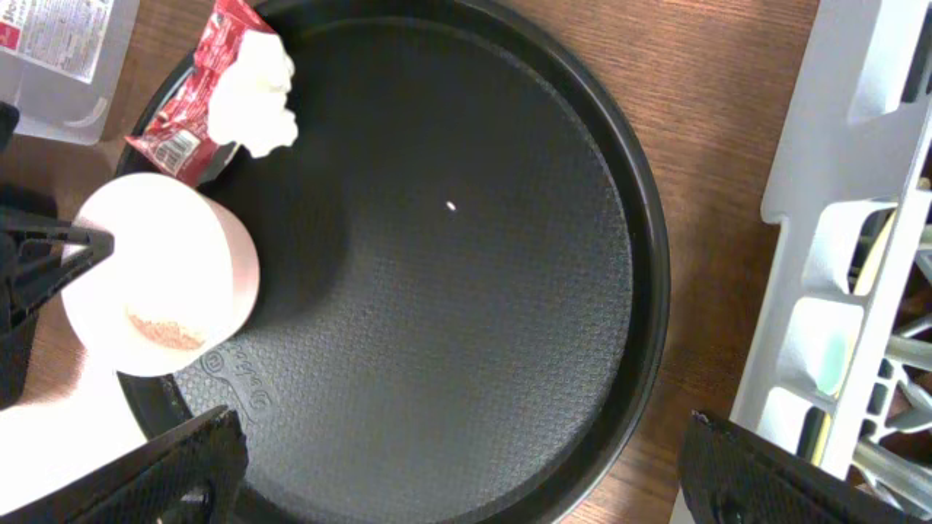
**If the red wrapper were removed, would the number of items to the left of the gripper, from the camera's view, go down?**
yes

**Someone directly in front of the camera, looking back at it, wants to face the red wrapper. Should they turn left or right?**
right

